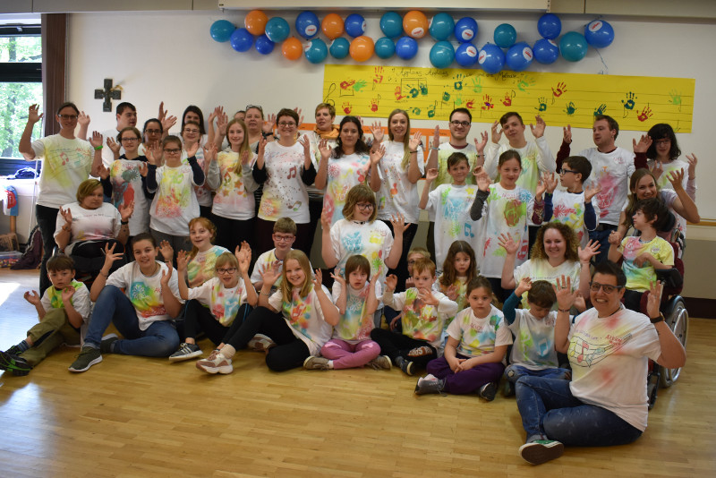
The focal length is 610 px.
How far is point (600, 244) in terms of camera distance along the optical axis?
3.88 m

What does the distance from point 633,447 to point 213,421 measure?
1.81 meters

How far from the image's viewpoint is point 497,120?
5242mm

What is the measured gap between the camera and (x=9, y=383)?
3.10 m

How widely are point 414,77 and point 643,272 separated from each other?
283cm

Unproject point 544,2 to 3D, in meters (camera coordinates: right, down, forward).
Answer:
(1.50, -1.91, 4.95)

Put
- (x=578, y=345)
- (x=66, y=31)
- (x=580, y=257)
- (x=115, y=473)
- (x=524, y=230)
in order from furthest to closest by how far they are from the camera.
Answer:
1. (x=66, y=31)
2. (x=524, y=230)
3. (x=580, y=257)
4. (x=578, y=345)
5. (x=115, y=473)

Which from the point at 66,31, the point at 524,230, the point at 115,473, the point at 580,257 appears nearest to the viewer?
the point at 115,473

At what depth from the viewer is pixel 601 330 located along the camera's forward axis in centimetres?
259

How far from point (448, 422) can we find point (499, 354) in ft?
1.75

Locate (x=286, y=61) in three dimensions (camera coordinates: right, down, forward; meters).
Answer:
(-0.66, -1.64, 5.65)

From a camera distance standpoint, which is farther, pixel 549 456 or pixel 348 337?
pixel 348 337

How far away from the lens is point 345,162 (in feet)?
13.2

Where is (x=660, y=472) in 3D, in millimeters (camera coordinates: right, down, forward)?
(1183, 910, 2395)

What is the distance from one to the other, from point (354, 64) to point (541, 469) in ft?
13.2

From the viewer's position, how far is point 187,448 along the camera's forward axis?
244 centimetres

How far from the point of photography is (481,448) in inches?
100

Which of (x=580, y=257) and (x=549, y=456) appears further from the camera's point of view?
(x=580, y=257)

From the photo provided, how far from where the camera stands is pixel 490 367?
313 cm

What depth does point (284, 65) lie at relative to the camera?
5660 millimetres

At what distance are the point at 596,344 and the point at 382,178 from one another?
75.8 inches

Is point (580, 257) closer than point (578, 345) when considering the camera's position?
No

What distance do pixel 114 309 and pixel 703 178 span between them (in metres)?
4.63
